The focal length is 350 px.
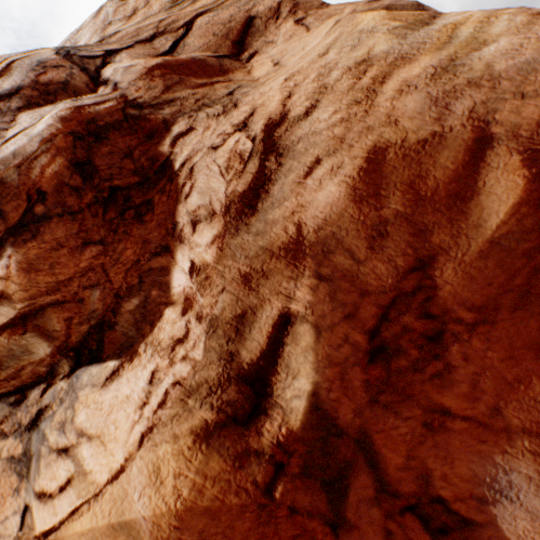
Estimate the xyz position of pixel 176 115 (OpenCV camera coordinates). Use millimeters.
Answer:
(-1975, -3270, 7439)

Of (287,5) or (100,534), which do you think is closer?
(100,534)

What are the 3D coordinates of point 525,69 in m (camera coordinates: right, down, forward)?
(3.29, -2.58, 4.57)

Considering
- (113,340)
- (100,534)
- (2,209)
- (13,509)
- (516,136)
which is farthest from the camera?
(2,209)

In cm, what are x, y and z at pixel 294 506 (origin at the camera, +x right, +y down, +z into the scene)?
(31, 295, 421)

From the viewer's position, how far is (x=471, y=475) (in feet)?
14.0

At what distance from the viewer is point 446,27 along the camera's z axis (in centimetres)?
581

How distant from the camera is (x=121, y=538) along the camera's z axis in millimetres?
4057

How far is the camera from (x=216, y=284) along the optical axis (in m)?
5.62

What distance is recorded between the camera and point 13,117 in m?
8.50

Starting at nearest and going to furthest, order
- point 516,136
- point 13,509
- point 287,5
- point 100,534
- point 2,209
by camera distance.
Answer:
point 100,534 < point 516,136 < point 13,509 < point 2,209 < point 287,5

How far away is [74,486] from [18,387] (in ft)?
9.76

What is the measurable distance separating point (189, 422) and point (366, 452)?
7.90 ft

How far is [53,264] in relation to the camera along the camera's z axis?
22.5 ft

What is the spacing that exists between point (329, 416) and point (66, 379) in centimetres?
491

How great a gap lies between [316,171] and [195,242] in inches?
91.9

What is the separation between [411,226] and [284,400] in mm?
2935

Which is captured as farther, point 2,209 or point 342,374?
point 2,209

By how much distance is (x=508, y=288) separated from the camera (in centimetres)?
438

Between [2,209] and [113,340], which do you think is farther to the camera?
[2,209]

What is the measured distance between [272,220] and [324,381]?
8.19 ft

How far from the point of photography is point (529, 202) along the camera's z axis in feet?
14.1

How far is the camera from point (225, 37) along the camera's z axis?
33.1ft
